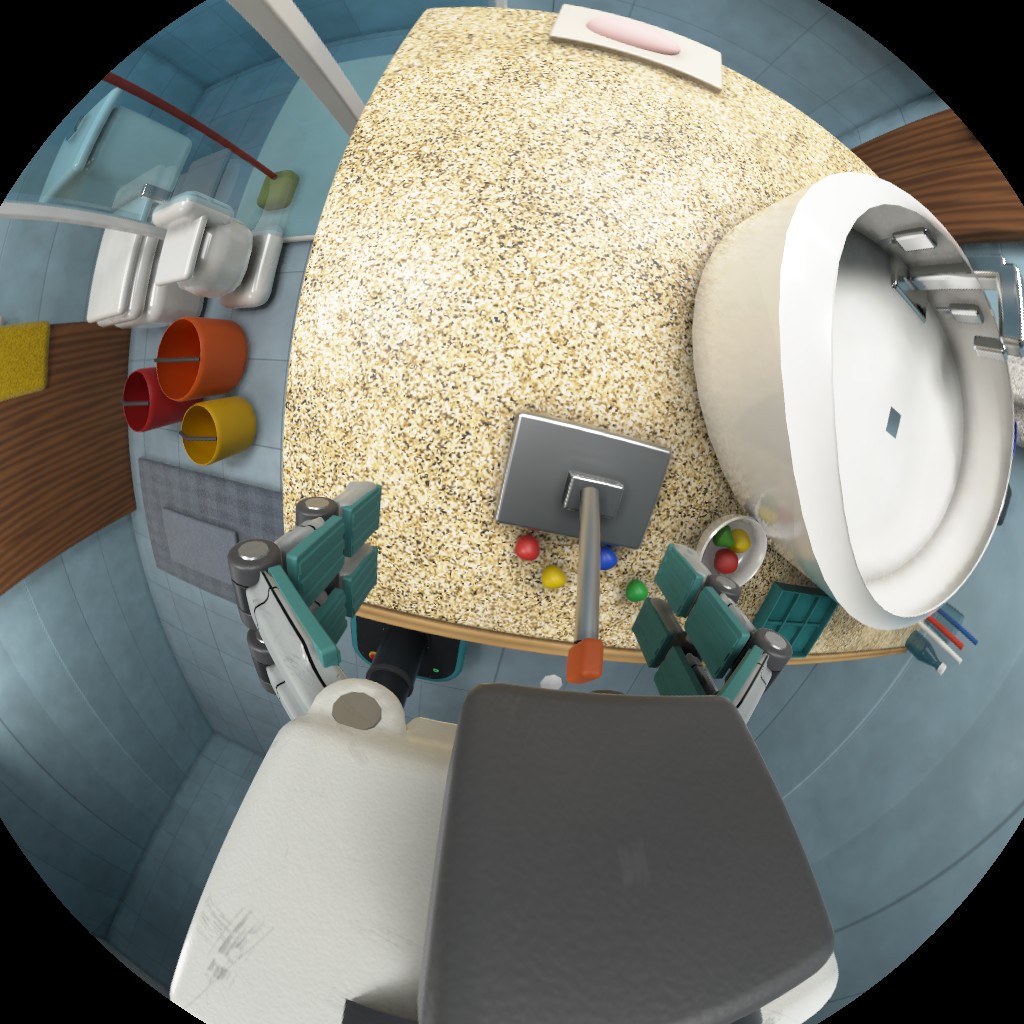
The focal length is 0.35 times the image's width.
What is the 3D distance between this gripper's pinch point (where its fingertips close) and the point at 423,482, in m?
0.20

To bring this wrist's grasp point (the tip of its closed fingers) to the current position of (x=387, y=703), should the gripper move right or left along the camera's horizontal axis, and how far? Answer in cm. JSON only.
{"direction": "left", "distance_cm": 2.2}

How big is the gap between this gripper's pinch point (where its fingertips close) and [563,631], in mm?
264

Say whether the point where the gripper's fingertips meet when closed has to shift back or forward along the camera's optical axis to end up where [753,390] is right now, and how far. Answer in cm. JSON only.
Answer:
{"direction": "forward", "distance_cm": 4.7}

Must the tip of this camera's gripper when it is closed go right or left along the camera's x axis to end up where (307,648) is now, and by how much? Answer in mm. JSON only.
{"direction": "left", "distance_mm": 41}

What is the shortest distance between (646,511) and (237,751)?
3832 mm

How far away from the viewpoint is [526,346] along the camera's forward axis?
27.8 centimetres

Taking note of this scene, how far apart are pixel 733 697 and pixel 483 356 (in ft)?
0.95

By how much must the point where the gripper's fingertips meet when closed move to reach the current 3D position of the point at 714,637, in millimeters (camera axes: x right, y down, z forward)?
(62, 18, -50)

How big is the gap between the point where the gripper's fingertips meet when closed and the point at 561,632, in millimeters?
264

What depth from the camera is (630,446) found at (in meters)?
0.29

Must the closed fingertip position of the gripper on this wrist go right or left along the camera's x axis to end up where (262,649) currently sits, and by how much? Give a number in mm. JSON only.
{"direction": "left", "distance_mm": 72}

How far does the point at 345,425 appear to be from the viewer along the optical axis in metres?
0.30

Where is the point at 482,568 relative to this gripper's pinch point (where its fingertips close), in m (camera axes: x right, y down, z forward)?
(-0.032, 0.034, 0.205)

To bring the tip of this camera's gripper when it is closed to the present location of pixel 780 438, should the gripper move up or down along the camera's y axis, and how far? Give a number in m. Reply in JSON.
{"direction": "up", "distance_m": 0.070}

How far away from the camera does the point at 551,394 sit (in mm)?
293

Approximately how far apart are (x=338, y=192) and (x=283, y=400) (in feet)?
3.84

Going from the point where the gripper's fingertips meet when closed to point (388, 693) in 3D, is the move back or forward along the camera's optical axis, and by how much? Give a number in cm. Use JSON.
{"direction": "back", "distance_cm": 9.8}

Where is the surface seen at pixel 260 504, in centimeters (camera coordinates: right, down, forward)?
(-105.6, -3.1, 125.5)

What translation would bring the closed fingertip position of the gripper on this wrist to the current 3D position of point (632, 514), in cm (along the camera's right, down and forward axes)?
(10.4, -2.0, 16.0)
